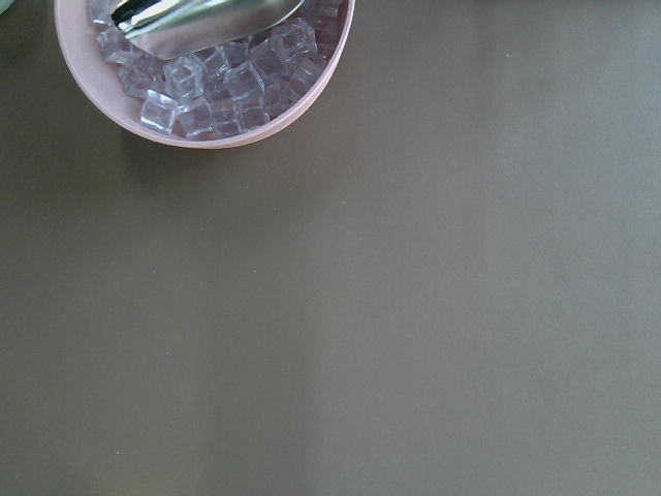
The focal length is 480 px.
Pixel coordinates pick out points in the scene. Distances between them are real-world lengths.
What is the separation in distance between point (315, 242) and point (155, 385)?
18.2cm

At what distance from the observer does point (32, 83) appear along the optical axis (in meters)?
0.42

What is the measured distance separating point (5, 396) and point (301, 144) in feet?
1.11

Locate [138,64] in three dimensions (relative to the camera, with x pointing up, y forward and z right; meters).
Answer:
(0.134, 0.350, -0.142)

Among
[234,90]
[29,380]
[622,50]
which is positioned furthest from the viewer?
[29,380]

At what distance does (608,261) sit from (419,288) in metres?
0.15

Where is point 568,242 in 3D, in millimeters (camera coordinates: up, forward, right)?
(3, 379, 188)

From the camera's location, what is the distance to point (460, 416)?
0.38 m

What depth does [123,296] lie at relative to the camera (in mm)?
408

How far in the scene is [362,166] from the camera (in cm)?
39.4

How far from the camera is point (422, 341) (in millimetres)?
387

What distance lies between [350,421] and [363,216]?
168 millimetres

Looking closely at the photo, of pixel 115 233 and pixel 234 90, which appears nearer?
pixel 234 90

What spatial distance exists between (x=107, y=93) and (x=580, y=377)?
41.4cm

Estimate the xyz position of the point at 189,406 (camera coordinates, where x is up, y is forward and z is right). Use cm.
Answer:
(-13.5, 40.1, -12.0)

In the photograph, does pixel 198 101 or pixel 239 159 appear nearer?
pixel 198 101

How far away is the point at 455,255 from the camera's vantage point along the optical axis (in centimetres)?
38.6

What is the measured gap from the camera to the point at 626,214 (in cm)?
37.6

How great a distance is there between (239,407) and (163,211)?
17.7 cm

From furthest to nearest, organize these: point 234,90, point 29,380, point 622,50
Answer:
point 29,380
point 622,50
point 234,90

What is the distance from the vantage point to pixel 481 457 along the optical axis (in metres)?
0.38

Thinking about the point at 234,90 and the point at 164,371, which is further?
the point at 164,371

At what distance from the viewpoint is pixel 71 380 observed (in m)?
0.41
